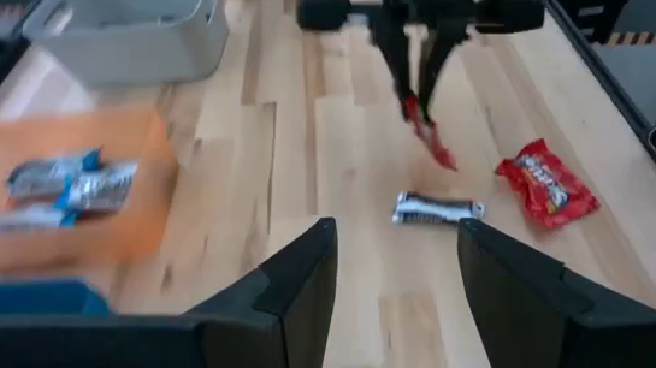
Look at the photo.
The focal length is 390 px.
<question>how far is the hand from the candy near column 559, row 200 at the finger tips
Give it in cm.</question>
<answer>About 27.2 cm.</answer>
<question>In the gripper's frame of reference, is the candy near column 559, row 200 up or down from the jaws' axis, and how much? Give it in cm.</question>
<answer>8.5 cm down.</answer>
